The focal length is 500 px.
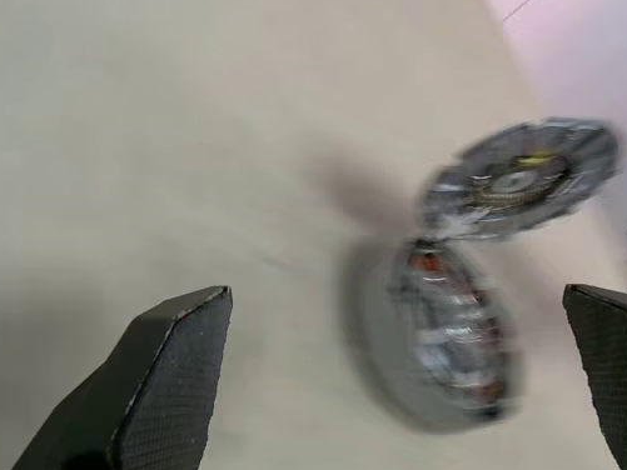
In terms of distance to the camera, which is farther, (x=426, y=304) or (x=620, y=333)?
(x=426, y=304)

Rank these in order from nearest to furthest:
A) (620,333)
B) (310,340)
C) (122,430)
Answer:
(122,430)
(620,333)
(310,340)

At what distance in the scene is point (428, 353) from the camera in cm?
19.7

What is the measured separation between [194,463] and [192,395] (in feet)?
0.037

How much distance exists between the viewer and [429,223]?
23.3cm

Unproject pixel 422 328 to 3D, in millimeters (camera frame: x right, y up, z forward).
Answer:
(45, -39, 204)

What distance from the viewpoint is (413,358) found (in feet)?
0.626

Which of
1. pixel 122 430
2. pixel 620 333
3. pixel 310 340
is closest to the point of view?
pixel 122 430

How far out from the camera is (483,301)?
24.8 centimetres

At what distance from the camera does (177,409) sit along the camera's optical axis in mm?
73

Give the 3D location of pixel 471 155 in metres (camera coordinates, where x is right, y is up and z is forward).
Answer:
(0.067, 0.034, 0.208)

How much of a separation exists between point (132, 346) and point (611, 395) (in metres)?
0.080

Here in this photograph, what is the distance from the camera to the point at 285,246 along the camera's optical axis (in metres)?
0.195

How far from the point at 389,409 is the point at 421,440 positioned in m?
0.019

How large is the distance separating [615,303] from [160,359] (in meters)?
0.075

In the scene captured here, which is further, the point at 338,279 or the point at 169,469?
the point at 338,279

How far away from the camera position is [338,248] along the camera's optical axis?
21.9cm

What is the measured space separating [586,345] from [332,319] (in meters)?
0.111

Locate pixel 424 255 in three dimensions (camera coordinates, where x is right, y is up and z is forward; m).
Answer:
(0.053, -0.010, 0.233)

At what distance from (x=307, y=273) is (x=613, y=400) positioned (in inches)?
5.03

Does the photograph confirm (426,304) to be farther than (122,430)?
Yes

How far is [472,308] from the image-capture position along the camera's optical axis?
239 millimetres

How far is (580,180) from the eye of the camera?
0.219m
